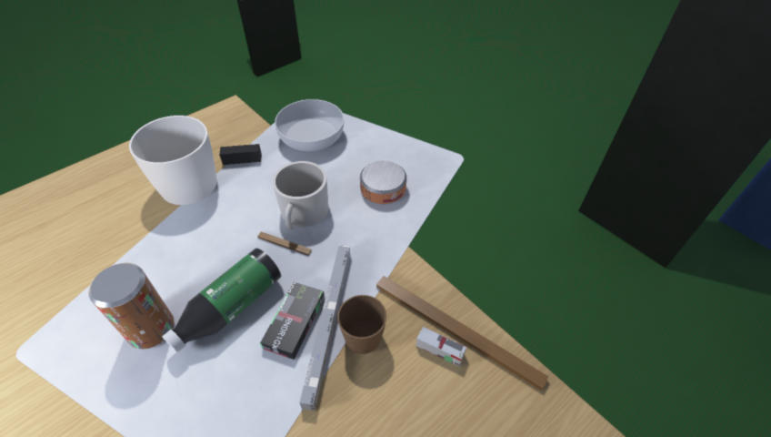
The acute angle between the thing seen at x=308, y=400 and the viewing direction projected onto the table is 7°.
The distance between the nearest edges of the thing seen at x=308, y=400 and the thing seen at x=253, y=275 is 7 cm.
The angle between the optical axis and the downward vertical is 41°.
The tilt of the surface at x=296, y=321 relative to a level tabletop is 0°.
